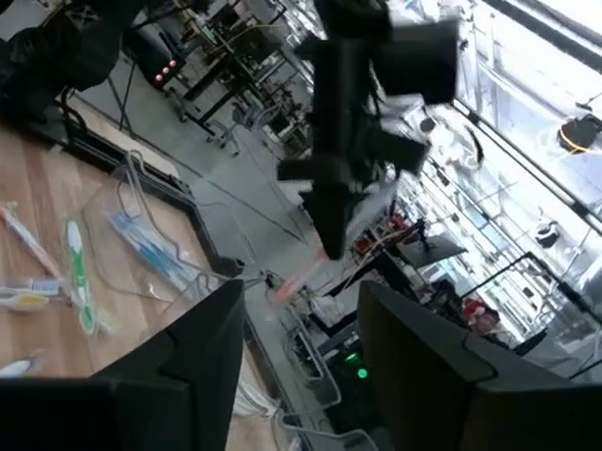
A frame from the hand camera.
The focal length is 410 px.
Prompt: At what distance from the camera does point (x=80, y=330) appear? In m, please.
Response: It's 0.392m away.

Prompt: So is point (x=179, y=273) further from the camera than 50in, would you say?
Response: Nope.

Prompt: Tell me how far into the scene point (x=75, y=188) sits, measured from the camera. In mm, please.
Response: I'd estimate 548mm.

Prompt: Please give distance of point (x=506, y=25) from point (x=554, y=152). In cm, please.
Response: Best guess: 137.4cm.

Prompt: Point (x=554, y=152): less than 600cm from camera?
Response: Yep.

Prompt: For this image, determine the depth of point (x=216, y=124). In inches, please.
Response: That's 185.1in.

